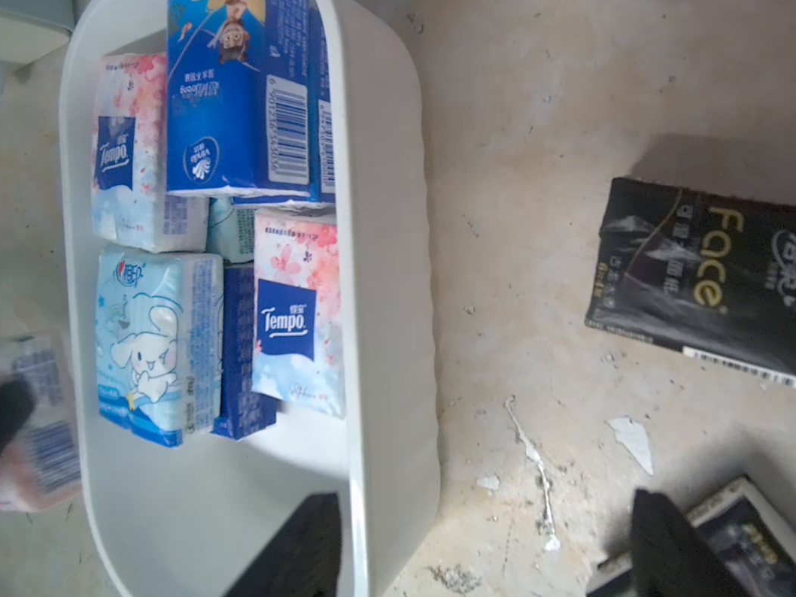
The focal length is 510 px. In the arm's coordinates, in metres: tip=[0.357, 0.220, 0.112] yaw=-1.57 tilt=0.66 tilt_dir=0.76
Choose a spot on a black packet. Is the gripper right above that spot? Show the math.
Black packet: at (710, 284)
Going straight down, the gripper lands at: (595, 386)
Error right in the picture ≈ 0.038 m
Error up in the picture ≈ 0.038 m
Picture right, in the arm's axes = (cos(yaw), sin(yaw)) = (cos(-1.57), sin(-1.57)) = (0.001, -1.000)
Picture up, in the arm's axes = (-sin(yaw), cos(yaw)) = (1.000, 0.001)
Move = error right * picture right + error up * picture up = 0.038 * (0.001, -1.000) + 0.038 * (1.000, 0.001) = (0.038, -0.038) m
Target = tip + move = (0.357, 0.220) + (0.038, -0.038) = (0.395, 0.182) m
Distance to move = sqrt(0.038^2 + (-0.038)^2) = 0.054 m
Lined up (within 0.02 m)? 0.054 >= 0.02, so no
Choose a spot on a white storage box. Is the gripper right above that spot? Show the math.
White storage box: at (188, 510)
Going straight down, the gripper lands at: (595, 386)
Error right in the picture ≈ -0.185 m
Error up in the picture ≈ -0.073 m
Picture right, in the arm's axes = (cos(yaw), sin(yaw)) = (cos(-1.57), sin(-1.57)) = (0.001, -1.000)
Picture up, in the arm's axes = (-sin(yaw), cos(yaw)) = (1.000, 0.001)
Move = error right * picture right + error up * picture up = -0.185 * (0.001, -1.000) + (-0.073) * (1.000, 0.001) = (-0.073, 0.185) m
Target = tip + move = (0.357, 0.220) + (-0.073, 0.185) = (0.284, 0.405) m
Distance to move = sqrt((-0.073)^2 + 0.185^2) = 0.199 m
Lined up (within 0.02 m)? 0.199 >= 0.02, so no
